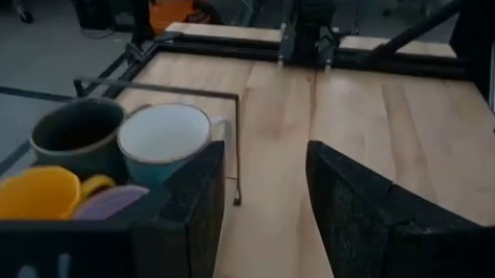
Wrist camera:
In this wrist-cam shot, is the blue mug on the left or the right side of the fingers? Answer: left
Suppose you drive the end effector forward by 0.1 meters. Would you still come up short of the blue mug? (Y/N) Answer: Y
